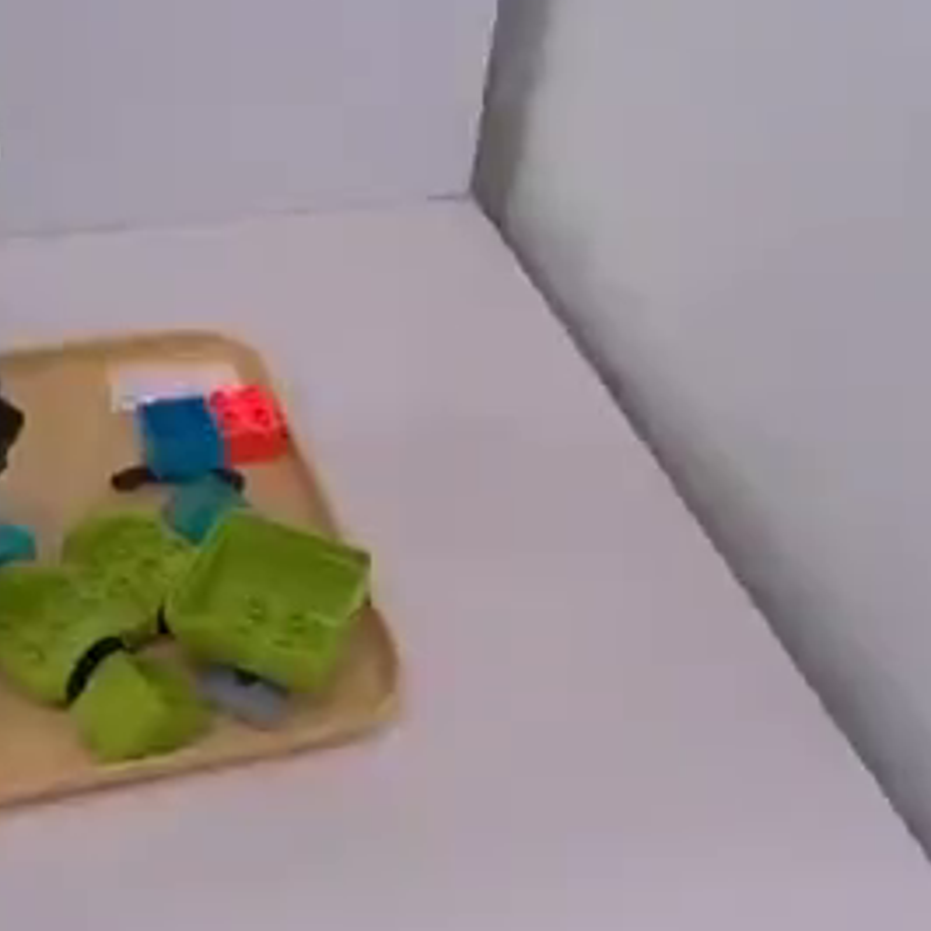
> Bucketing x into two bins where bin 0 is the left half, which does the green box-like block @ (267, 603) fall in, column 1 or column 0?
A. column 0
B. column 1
A
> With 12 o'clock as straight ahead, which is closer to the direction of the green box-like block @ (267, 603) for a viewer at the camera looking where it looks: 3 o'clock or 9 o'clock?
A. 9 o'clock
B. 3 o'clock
A
